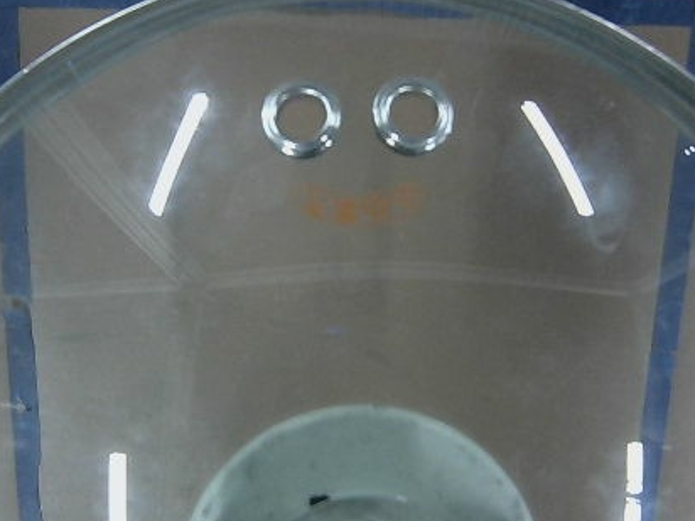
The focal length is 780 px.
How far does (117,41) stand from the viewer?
6.90 inches

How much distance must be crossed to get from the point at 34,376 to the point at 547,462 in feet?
0.642

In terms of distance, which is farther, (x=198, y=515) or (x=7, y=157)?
(x=7, y=157)

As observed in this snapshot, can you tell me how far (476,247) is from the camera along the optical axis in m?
0.285

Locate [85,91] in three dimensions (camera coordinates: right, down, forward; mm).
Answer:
(-79, -51, 234)

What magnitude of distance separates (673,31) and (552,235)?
79mm

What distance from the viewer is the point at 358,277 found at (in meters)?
0.287

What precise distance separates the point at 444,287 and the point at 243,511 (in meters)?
0.154

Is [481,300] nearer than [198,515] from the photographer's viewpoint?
No

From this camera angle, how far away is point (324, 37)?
0.246m

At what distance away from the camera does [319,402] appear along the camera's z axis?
11.56 inches

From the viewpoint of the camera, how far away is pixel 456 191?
0.901 ft

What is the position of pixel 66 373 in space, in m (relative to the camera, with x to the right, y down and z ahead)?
(-0.103, 0.041, 0.281)

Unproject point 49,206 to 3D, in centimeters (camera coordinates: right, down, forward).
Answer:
(-10.1, -1.8, 26.2)

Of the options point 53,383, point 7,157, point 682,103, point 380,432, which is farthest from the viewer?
point 53,383

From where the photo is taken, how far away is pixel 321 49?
0.813 ft

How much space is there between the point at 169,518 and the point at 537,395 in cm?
14.9

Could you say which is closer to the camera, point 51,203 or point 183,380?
point 51,203

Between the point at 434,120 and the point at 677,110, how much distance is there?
0.090 meters

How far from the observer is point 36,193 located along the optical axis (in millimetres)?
260

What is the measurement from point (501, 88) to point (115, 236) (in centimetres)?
13.8

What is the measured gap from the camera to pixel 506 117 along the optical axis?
10.22 inches

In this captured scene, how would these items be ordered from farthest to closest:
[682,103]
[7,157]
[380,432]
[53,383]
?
[53,383] → [7,157] → [682,103] → [380,432]
